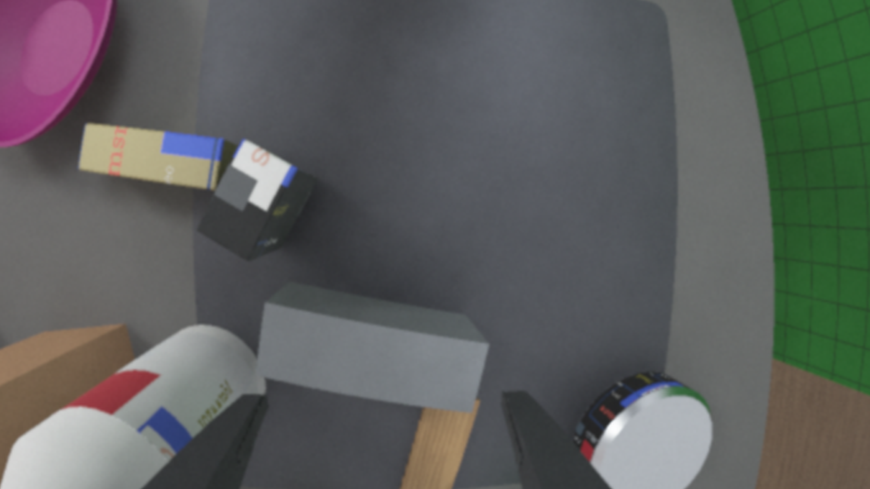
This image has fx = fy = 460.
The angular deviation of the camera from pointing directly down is 8 degrees.
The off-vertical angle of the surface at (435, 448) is 90 degrees.
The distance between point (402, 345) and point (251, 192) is 3 in.
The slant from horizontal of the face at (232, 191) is 0 degrees.
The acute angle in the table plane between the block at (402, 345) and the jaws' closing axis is 13 degrees.
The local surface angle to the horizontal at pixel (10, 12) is 38 degrees.
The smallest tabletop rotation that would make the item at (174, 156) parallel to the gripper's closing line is 10 degrees.
